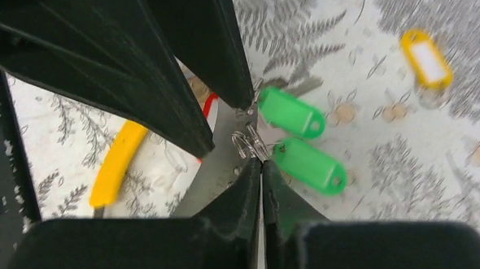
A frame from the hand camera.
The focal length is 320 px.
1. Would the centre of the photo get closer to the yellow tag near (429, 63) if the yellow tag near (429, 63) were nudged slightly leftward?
yes
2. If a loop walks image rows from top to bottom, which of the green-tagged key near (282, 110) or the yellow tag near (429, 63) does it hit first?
the yellow tag
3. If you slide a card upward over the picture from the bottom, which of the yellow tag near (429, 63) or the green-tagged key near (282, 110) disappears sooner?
the green-tagged key
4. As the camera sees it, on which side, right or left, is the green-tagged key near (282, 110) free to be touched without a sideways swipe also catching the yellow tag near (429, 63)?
left
